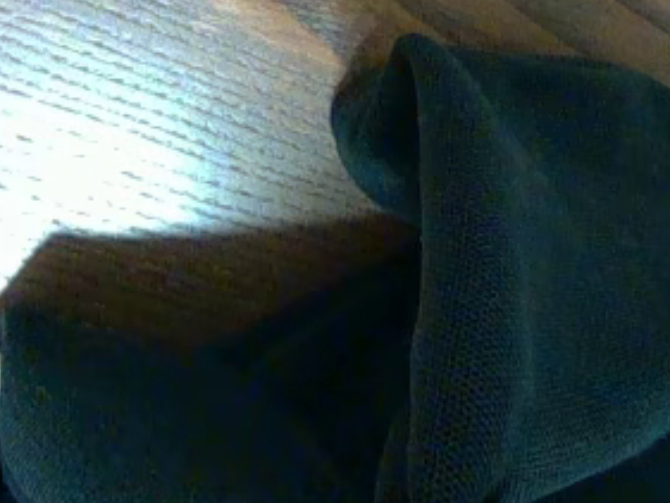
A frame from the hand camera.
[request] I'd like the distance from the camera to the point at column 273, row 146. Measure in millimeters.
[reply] 186 millimeters
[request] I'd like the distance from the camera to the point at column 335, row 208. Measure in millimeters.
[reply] 193 millimeters
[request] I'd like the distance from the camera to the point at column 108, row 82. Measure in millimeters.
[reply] 176 millimeters
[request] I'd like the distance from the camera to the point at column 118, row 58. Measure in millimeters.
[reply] 175 millimeters
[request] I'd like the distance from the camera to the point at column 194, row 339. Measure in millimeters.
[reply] 203 millimeters
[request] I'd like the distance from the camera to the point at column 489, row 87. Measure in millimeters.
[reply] 175 millimeters
